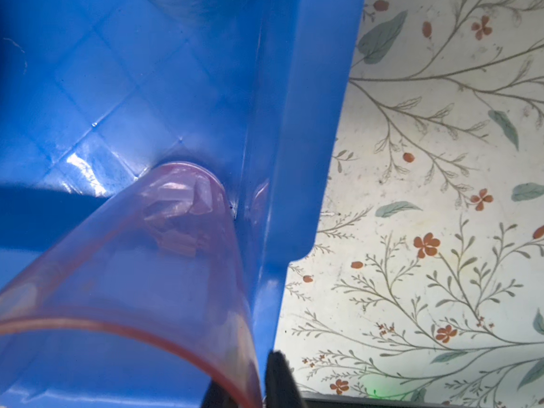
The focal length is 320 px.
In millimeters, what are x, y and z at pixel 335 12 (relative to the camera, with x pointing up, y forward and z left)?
(53, 92, -18)

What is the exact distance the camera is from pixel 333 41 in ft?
0.311

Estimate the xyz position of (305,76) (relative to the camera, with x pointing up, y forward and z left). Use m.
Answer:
(0.037, 0.097, -0.010)

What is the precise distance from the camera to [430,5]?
18.3cm

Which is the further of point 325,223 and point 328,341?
point 328,341

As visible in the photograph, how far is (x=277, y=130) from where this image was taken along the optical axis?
4.16 inches

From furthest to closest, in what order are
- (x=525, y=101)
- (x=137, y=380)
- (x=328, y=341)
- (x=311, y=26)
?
(x=328, y=341) → (x=525, y=101) → (x=137, y=380) → (x=311, y=26)

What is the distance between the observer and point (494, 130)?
212 millimetres

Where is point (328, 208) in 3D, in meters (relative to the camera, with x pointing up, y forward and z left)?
(-0.003, 0.219, -0.037)

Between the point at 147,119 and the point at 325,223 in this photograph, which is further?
the point at 325,223

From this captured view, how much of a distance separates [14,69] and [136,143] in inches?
2.88

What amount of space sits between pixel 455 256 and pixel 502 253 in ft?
0.115

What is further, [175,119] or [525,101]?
[525,101]

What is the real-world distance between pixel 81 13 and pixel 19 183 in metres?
0.102

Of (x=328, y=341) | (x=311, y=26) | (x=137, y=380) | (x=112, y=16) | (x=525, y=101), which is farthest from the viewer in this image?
(x=328, y=341)

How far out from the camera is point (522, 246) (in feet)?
0.799

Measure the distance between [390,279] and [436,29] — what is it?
157 millimetres

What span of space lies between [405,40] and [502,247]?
15.7cm

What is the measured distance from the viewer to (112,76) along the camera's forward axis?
0.172 metres

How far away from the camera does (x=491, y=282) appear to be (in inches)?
9.91

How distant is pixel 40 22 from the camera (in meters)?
0.159

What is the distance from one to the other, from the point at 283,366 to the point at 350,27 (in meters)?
0.094

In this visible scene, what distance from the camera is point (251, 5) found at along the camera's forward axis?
0.550 feet
